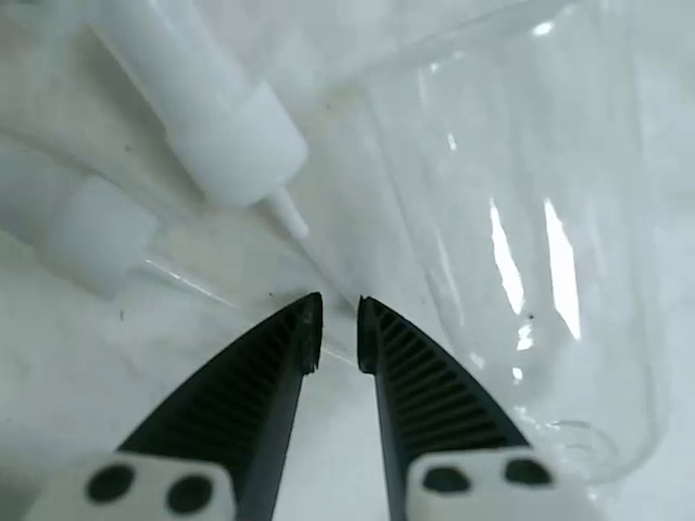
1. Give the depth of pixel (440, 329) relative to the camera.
approximately 145 millimetres
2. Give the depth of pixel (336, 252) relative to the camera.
approximately 133 millimetres
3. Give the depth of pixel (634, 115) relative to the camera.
approximately 126 millimetres
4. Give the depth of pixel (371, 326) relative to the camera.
approximately 122 millimetres
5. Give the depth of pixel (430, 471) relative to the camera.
approximately 75 millimetres
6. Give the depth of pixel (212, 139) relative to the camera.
approximately 108 millimetres
